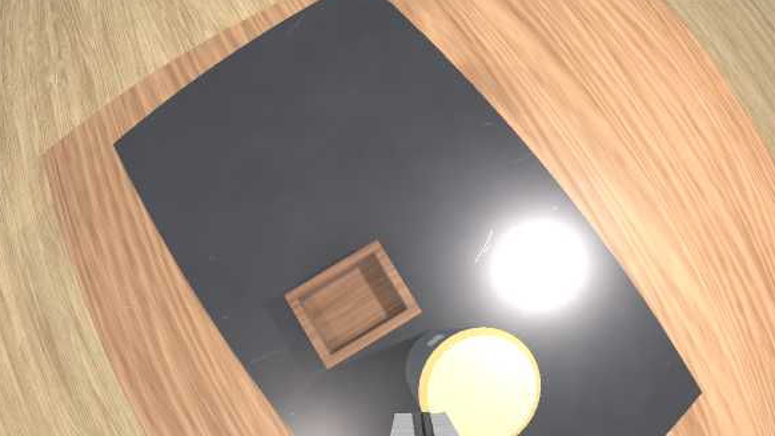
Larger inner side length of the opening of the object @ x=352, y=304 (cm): 6.5
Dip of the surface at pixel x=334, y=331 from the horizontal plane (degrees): 0
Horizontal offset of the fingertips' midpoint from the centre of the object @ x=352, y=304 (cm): 5.3
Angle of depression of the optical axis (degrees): 76
